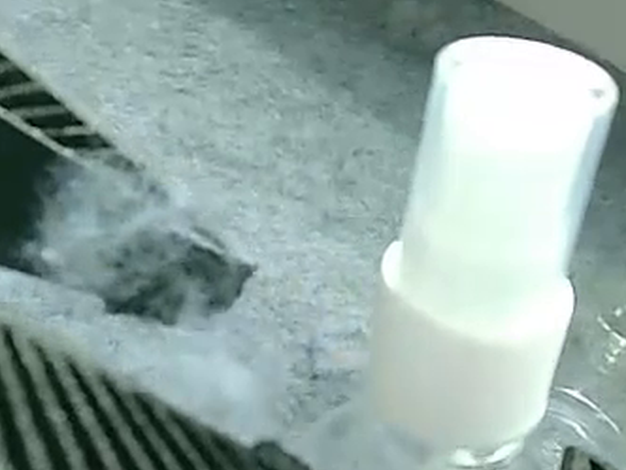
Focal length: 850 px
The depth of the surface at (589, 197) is 361 mm.
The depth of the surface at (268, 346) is 262 mm.
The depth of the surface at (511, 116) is 79 mm.
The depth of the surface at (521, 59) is 83 mm.
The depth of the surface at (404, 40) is 430 mm.
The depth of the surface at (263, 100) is 363 mm.
